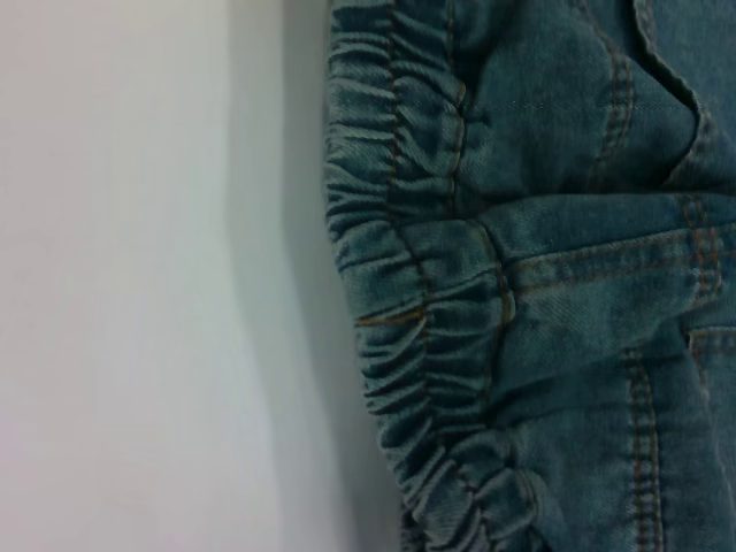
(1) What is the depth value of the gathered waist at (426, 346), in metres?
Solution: Approximately 0.185 metres
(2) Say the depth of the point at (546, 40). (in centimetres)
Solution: Approximately 20.6 centimetres
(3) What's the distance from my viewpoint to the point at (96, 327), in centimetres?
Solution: Approximately 15.8 centimetres
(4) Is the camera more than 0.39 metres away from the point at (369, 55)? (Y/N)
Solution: N
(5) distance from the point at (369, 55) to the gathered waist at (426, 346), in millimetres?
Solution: Approximately 78 millimetres
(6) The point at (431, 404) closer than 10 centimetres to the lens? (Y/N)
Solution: N
